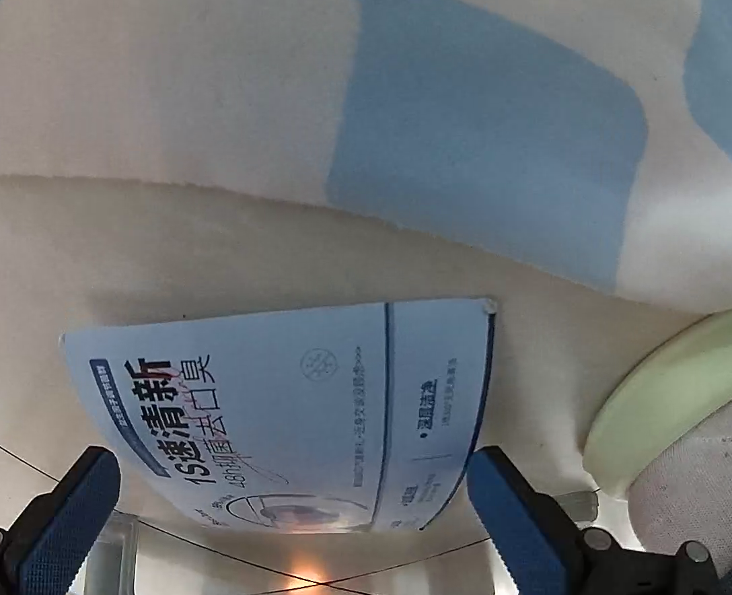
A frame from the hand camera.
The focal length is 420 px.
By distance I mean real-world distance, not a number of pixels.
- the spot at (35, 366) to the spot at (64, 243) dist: 5.6 centimetres
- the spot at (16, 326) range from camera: 8.2 centimetres
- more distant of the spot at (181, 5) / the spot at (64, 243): The spot at (64, 243)
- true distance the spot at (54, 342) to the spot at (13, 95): 6.6 centimetres
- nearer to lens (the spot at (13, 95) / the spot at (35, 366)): The spot at (13, 95)
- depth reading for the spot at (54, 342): 8.4 centimetres
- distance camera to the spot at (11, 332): 8.4 centimetres
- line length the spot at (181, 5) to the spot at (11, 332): 10.0 centimetres
